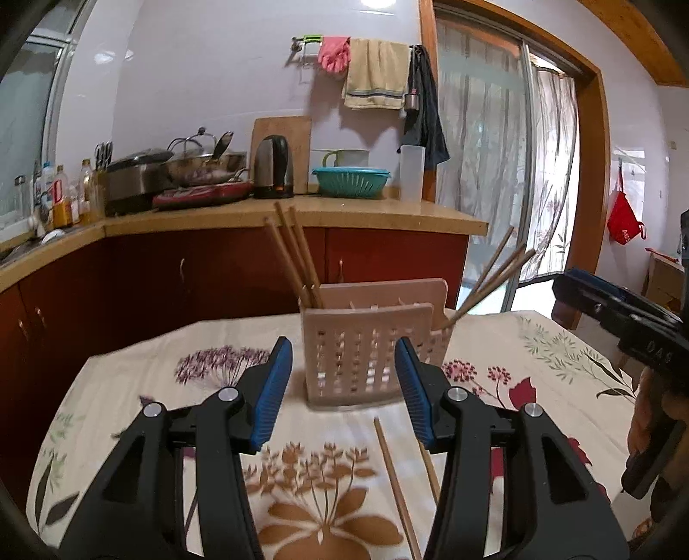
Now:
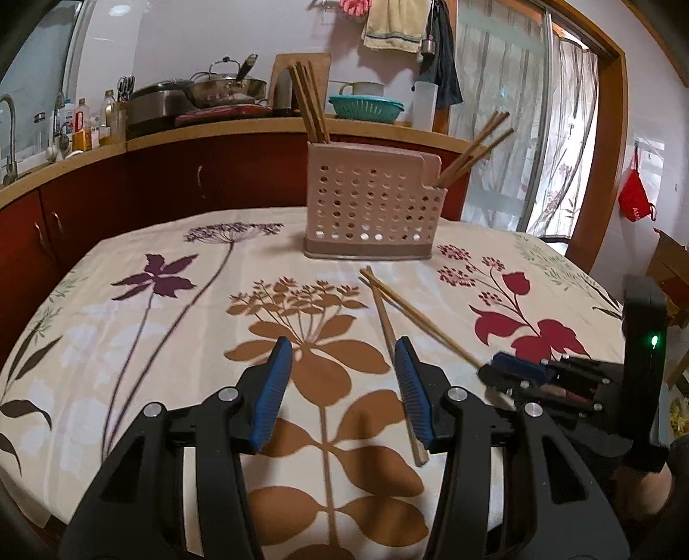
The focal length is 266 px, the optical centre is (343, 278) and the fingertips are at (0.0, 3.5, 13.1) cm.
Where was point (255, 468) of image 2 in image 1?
out of view
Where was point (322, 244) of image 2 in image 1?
[325, 400]
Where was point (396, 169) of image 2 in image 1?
[400, 322]
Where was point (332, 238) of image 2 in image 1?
[335, 394]
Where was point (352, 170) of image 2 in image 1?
[353, 332]
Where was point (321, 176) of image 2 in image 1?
[319, 341]
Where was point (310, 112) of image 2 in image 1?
[298, 269]
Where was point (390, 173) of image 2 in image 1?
[394, 328]
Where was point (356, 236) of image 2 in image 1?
[361, 389]
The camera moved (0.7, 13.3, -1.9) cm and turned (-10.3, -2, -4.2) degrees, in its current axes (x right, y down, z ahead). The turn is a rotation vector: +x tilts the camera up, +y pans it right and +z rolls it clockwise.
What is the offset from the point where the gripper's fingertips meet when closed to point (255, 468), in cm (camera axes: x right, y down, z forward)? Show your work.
Same point in image 1: out of view, so can't triangulate
Depth by eye ≈ 12.3 cm
Right of the camera ≈ -5.3 cm
Down from the camera ≈ 11.4 cm
From the fingertips = (right, down, depth) - fingertips = (-5.3, 11.4, 12.3) - (0.0, 3.5, 13.1) = (-5.3, 7.9, -0.8) cm
Would the fingertips close on that exact spot? no
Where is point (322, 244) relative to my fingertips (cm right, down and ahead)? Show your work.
Same point in image 1: (325, 400)
Lens distortion: too large to triangulate
Depth by eye ≈ 34.2 cm
Right of the camera = (x - centre x) × depth / focal length = (322 - 343) × 34.2 / 266 = -2.7 cm
Down from the camera = (y - centre y) × depth / focal length = (244 - 278) × 34.2 / 266 = -4.4 cm
From the fingertips = (right, down, depth) - fingertips = (-2.7, -4.4, 34.2) - (0.0, 3.5, 13.1) = (-2.7, -7.9, 21.1) cm
Would the fingertips close on that exact spot? no
